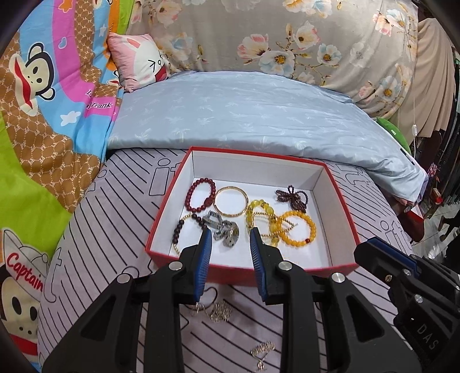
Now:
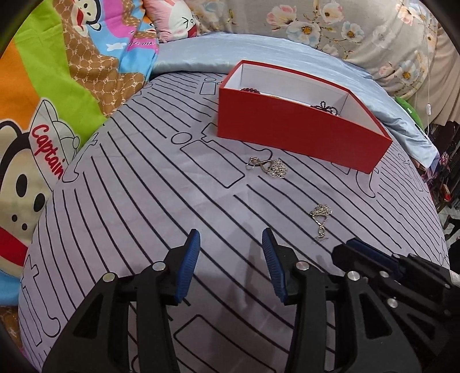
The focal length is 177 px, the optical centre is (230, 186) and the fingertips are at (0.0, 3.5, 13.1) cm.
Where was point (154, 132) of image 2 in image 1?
[106, 262]
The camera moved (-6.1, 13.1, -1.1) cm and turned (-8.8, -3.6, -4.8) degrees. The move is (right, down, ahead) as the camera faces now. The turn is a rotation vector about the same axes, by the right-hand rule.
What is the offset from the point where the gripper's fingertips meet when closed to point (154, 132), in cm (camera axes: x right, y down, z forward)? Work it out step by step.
In image 1: (106, 262)
Lens distortion: too large to triangulate
Depth: about 21.1 cm
Right of the camera: about -9.9 cm
Down from the camera: about -7.1 cm
Offset = (right, down, depth) - fingertips = (-9.9, -7.1, 21.1) - (0.0, 3.5, 13.1) = (-9.9, -10.6, 8.0) cm
Between the fingers? no
